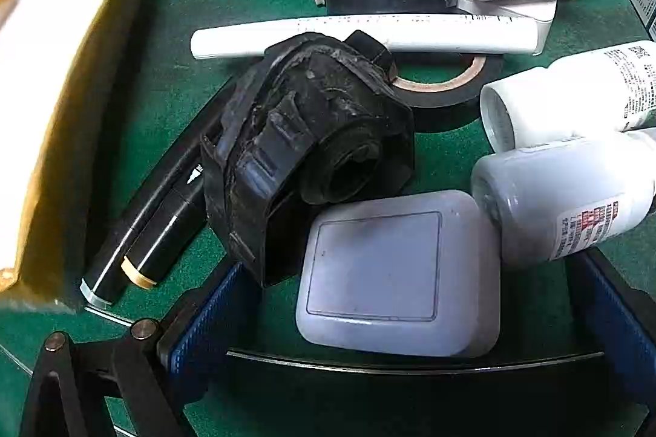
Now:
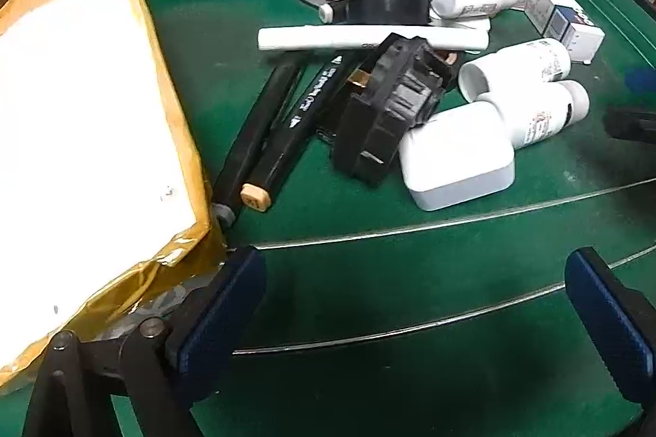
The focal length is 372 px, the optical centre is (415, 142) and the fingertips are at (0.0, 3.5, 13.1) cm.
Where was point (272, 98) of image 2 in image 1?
[205, 124]
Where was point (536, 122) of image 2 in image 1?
[586, 216]
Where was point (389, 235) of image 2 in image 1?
[274, 364]
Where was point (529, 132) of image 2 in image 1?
[565, 233]
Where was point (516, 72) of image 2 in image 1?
[576, 105]
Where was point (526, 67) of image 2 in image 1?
[596, 97]
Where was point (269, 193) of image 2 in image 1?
[147, 274]
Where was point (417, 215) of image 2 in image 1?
[315, 349]
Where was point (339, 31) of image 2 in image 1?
[299, 25]
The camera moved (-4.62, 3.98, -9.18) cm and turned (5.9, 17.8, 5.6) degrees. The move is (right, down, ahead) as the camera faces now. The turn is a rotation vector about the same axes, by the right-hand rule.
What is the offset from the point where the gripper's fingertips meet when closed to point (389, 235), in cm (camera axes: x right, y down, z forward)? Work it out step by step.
Same point in image 1: (274, 364)
Lens distortion: too large to triangulate
Estimated depth ≈ 16.3 cm
Right of the camera = (x - centre x) × depth / focal length = (389 - 415) × 16.3 / 372 = -1.1 cm
Down from the camera = (y - centre y) × depth / focal length = (235 - 142) × 16.3 / 372 = 4.1 cm
Offset = (right, down, depth) - fingertips = (-1.1, 4.1, 16.3) - (0.0, 3.5, 13.1) = (-1.1, 0.6, 3.2) cm
Between the fingers? no
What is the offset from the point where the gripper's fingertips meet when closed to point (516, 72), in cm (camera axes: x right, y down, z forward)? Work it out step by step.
Same point in image 1: (576, 105)
Lens distortion: small
Without the rotation = (576, 105) rotated by (-5.9, -17.8, -5.6) degrees = (449, 136)
Shift in x = 449 - 516 = -67 px
Pixels from centre = 449 - 415 = 34 px
Depth = (focal length × move right - pixels from centre × move ahead) / shift = (372 × (-4.62) - 34 × (-9.18)) / (-67) = (-1718.64 - (-312.12)) / (-67) = -1406.52 / (-67) = 21.0 cm
Right of the camera ≈ 5.9 cm
Down from the camera ≈ -4.1 cm
Offset = (right, down, depth) - fingertips = (5.9, -4.1, 21.0) - (0.0, 3.5, 13.1) = (5.9, -7.6, 7.9) cm
Between the fingers? no
